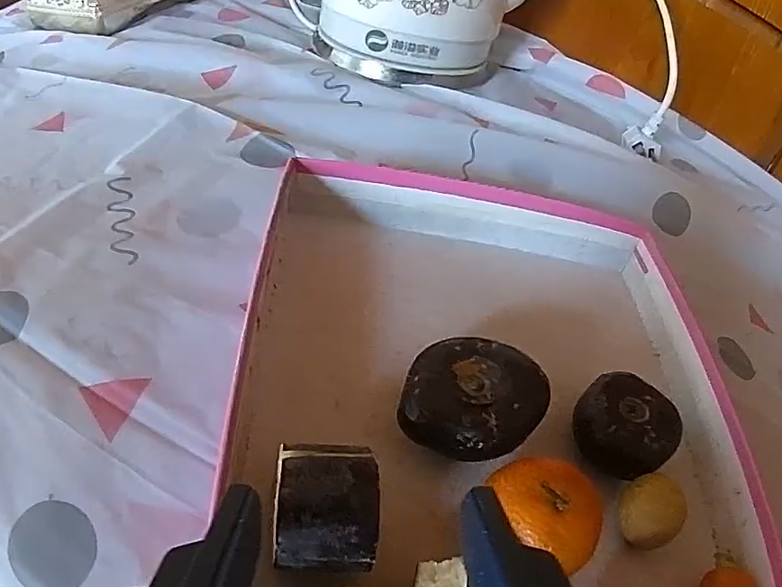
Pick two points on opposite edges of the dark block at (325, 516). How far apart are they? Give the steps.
Actual size ≈ 3.3 cm
Edges: (324, 571), (328, 445)
Size in the image = sqrt((328 - 324)^2 + (571 - 445)^2) = 126 px
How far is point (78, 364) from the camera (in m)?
0.182
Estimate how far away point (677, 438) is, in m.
0.180
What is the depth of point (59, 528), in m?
0.145
